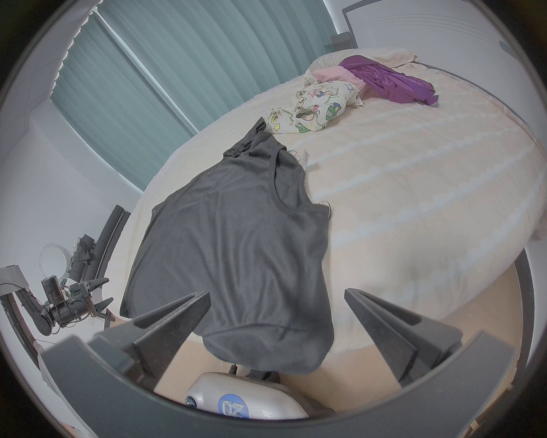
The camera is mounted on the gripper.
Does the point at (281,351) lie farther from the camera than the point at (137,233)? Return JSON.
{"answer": false}
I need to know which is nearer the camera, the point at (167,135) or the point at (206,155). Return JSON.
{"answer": "point at (206,155)"}
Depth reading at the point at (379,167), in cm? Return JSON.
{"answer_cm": 18.2}
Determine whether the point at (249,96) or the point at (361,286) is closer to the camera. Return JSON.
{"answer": "point at (361,286)"}
